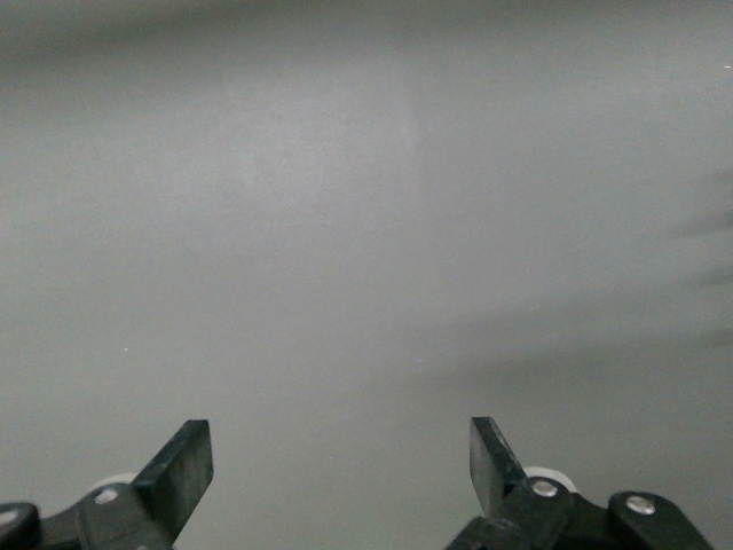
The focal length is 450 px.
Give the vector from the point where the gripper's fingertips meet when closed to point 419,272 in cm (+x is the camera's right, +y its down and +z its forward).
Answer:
(7.3, -7.2, 39.9)

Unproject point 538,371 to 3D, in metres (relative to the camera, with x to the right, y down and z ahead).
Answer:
(0.218, 0.119, 0.571)

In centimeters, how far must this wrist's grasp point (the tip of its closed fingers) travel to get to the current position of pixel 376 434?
45.7

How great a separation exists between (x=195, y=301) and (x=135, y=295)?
0.271 feet

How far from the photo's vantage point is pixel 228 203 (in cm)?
56.6

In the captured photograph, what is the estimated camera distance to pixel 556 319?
56.1 centimetres

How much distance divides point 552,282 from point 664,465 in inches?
11.40

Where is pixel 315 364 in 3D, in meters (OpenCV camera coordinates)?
(-0.072, 0.112, 0.588)

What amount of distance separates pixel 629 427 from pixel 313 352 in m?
0.425

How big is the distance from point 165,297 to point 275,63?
33.1cm

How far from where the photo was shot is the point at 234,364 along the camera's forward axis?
59.5 cm

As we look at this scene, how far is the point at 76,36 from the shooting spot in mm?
549

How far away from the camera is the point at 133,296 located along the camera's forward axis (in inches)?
23.25

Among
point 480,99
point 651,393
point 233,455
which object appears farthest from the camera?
point 233,455

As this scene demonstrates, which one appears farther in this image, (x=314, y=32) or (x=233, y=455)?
(x=233, y=455)

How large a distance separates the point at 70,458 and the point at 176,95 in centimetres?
52.8

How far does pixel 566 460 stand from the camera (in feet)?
1.920

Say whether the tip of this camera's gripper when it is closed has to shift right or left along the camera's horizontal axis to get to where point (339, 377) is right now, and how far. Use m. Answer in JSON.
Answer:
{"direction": "left", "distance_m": 0.030}

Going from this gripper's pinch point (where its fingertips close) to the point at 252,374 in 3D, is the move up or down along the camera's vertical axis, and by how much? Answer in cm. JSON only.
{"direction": "down", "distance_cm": 6.4}

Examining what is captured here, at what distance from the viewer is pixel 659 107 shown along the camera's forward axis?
1.702 feet

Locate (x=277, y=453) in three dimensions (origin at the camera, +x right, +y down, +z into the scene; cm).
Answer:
(-12.7, 23.9, 60.9)

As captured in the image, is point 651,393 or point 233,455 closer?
point 651,393

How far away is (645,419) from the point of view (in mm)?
571

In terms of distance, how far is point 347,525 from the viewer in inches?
24.34

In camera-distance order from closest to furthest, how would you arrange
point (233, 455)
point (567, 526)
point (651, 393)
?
point (567, 526) → point (651, 393) → point (233, 455)

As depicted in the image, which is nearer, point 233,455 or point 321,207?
point 321,207

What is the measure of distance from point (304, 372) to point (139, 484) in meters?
0.480
